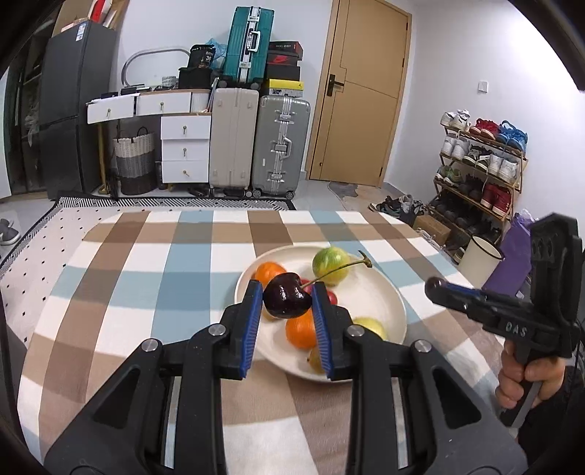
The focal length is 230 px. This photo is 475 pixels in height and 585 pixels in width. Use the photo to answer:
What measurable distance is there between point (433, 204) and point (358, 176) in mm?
1048

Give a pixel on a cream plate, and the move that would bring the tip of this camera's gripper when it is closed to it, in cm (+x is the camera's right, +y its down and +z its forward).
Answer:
(395, 307), offset (15.6, 7.7, 15.2)

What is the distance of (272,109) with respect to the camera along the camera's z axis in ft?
4.86

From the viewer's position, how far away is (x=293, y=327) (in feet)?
0.74

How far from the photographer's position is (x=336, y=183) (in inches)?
101.44

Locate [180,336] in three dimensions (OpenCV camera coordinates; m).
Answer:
(-0.127, 0.128, 0.226)

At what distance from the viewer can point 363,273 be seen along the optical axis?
0.34 metres

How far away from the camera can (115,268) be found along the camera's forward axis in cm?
28.9

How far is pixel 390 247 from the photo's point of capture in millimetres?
472

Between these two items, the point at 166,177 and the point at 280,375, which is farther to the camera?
the point at 166,177

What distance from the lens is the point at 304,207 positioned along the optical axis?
6.051 feet

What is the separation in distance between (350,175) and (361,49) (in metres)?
1.52

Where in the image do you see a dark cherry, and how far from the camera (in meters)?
(287, 301), 0.107 meters

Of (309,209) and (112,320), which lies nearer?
(112,320)

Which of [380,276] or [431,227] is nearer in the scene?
[380,276]

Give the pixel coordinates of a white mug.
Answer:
(479, 259)

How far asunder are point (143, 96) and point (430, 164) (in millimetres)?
2719

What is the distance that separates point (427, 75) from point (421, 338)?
2755 mm

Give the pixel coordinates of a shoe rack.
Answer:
(479, 164)

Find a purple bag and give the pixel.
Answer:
(516, 256)

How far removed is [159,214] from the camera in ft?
1.46

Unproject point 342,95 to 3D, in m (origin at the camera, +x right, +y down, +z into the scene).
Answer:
(0.584, -1.408, 2.015)
